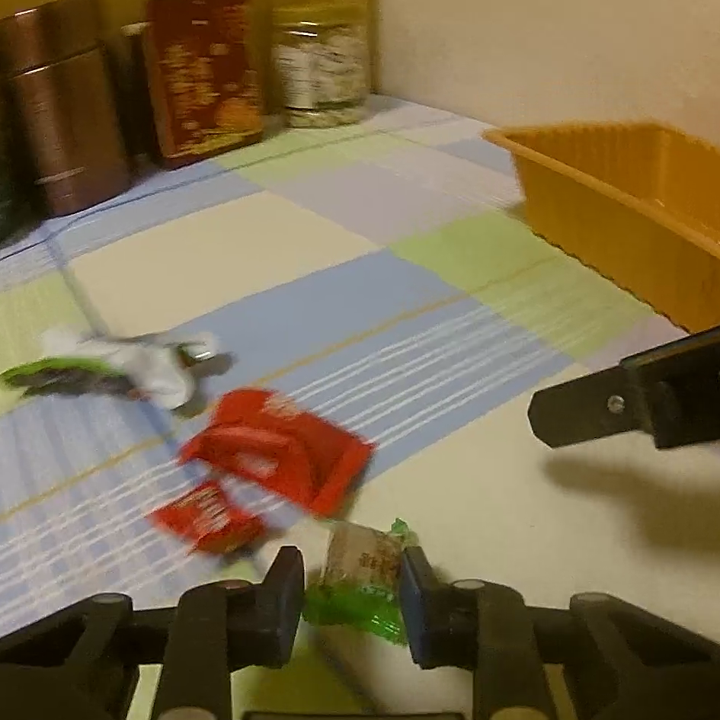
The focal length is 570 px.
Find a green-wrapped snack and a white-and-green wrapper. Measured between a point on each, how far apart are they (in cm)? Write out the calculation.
Green-wrapped snack: pixel (361, 577), depth ≈ 14.6 cm
White-and-green wrapper: pixel (118, 362), depth ≈ 24.3 cm
Difference in the image plane ≈ 12.8 cm
Depth difference = 24.3 − 14.6 = 9.7 cm
Total distance = √(difference in the image plane² + depth difference²) = √(12.8² + 9.7²) = 16.1 cm
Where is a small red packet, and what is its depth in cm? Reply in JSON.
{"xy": [208, 520], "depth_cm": 18.5}
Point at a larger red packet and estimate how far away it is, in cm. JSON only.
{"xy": [286, 452], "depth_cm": 19.7}
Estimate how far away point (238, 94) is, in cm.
47.1
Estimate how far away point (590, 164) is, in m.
0.359
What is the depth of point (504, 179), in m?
0.429
